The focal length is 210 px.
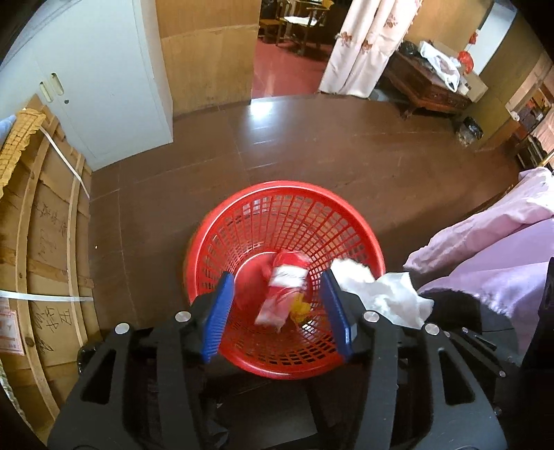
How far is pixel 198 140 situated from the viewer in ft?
3.049

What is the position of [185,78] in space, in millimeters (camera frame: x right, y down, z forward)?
(-519, -811, 923)

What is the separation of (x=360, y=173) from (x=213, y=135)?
764 mm

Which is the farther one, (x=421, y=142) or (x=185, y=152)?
(x=421, y=142)

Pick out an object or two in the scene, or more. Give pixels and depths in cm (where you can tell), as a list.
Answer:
- red basket (346, 215): 23.4 cm
- red-and-white wrapper (282, 293)

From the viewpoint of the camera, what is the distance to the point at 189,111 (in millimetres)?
1127

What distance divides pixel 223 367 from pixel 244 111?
1.239 metres

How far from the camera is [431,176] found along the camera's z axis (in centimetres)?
111.7

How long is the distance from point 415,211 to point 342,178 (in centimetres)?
45.5

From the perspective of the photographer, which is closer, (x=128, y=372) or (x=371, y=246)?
(x=128, y=372)

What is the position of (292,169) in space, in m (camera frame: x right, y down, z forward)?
(0.070, -0.241, 0.960)

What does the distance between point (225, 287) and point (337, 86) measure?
5.839ft

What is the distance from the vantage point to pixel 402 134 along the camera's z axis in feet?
4.057

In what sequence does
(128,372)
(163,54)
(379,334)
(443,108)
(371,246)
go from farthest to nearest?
(443,108)
(163,54)
(371,246)
(379,334)
(128,372)

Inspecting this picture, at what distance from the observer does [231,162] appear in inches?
35.31

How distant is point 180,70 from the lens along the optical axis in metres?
0.859

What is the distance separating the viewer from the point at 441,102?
3.766 feet

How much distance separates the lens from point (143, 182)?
30.88 inches
